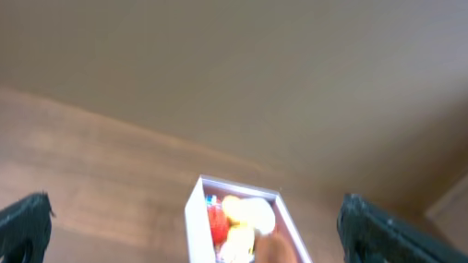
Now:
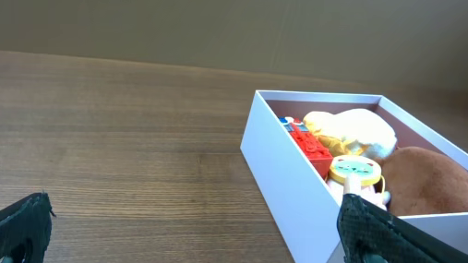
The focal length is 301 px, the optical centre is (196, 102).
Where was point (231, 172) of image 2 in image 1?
[174, 223]
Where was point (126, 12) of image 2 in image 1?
[135, 94]
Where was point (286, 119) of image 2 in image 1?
[212, 198]
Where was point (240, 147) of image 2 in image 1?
[184, 208]
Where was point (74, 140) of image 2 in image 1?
[84, 183]
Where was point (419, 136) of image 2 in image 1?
[286, 227]
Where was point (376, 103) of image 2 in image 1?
[273, 200]
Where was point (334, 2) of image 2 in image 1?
[277, 116]
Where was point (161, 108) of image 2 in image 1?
[142, 169]
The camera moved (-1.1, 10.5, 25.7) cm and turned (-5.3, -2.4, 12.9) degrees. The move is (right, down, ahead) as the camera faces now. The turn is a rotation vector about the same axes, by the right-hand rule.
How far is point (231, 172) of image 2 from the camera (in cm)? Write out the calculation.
Same point in image 1: (174, 223)
Lens distortion: small
With the camera's turn undone = (174, 223) rotated by (5.3, 2.4, -12.9) degrees = (211, 192)
Shift in x = 211 - 231 = -20 px
Pixels from centre = 211 - 196 = 15 px
Depth = (focal length * move right - pixels from centre * move ahead) / shift = (301 * (-1.1) - 15 * 25.7) / (-20) = (-331.1 - 385.5) / (-20) = -716.6 / (-20) = 35.8 cm
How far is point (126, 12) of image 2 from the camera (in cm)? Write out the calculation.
Same point in image 1: (135, 94)
Lens distortion: small
With the camera's turn undone = (135, 94) rotated by (5.3, 2.4, -12.9) degrees = (144, 79)
Shift in y = 79 - 12 = 67 px
Pixels from centre = 79 - 102 = -23 px
Depth = (focal length * move down - pixels from centre * move ahead) / shift = (301 * 10.5 - (-23) * 25.7) / 67 = (3160.5 - (-591.1)) / 67 = 3751.6 / 67 = 56.0 cm
